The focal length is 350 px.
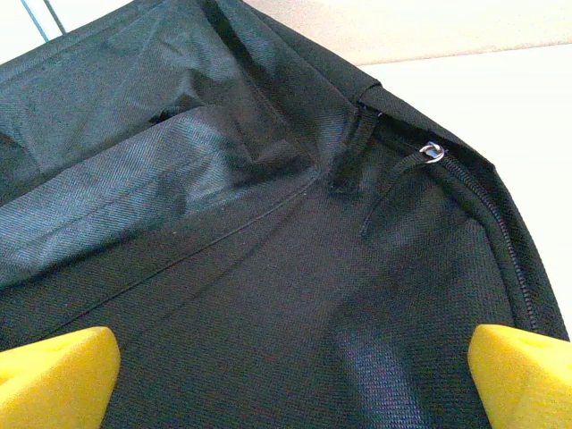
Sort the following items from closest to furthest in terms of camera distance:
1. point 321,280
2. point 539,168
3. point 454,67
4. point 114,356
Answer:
1. point 114,356
2. point 321,280
3. point 539,168
4. point 454,67

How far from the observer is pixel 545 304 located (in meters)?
0.116

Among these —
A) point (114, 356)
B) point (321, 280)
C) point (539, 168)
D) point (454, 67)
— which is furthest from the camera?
point (454, 67)

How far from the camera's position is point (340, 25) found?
391 mm

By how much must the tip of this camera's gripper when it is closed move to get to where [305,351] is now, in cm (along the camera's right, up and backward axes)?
(0.6, -2.3, -5.4)

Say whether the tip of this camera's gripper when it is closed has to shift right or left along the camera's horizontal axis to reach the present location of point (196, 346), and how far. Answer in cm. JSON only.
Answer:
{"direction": "left", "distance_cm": 4.2}

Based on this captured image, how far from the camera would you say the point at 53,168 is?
228mm

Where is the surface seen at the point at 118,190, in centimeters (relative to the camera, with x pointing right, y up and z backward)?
(-8.6, 1.2, -17.9)

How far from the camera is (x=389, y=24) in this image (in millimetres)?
387

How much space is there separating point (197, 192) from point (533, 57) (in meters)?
0.361

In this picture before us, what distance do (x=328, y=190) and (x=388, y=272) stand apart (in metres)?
0.063

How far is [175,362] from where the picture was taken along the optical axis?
0.154 m

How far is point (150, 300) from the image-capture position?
0.175 meters

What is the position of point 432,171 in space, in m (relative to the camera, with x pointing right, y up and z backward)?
(0.067, 0.020, -0.162)

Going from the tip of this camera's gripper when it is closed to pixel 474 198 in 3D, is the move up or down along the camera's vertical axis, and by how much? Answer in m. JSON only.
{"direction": "up", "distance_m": 0.041}

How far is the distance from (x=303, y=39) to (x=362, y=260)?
0.508ft

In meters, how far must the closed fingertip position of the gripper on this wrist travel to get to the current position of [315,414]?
0.055

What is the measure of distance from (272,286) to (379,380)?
0.215ft

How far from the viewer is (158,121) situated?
218 millimetres

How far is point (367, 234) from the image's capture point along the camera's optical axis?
0.565 feet

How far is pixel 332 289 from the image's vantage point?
0.537ft

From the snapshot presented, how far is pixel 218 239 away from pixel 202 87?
4.11 inches

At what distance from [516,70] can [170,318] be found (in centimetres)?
37.1

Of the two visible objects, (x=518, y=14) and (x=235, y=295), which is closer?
(x=235, y=295)

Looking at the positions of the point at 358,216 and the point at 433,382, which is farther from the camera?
the point at 358,216

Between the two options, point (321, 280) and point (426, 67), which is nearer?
point (321, 280)

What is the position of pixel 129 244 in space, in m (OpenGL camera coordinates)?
(-0.085, -0.017, -0.190)
